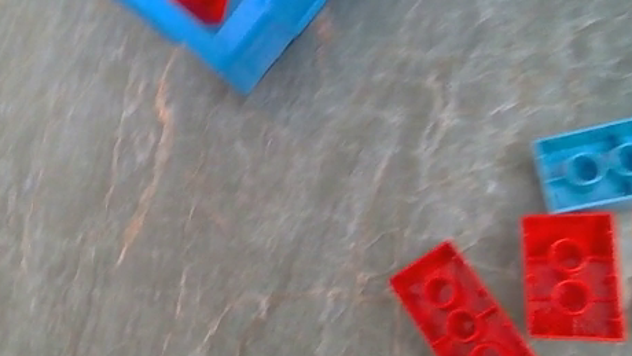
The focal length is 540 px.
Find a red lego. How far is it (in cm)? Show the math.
Pixel: (470, 334)
Opposite edges: (434, 351), (498, 305)
Size in pixels = √((498 − 434)² + (351 − 305)²) = 79 px
Actual size ≈ 3.1 cm
Depth = focal length × actual size ÷ size in pixels = 540 × 3.1 ÷ 79 = 21.2 cm
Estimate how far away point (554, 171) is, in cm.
22.0
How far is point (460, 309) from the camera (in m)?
0.219
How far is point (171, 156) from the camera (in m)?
0.332
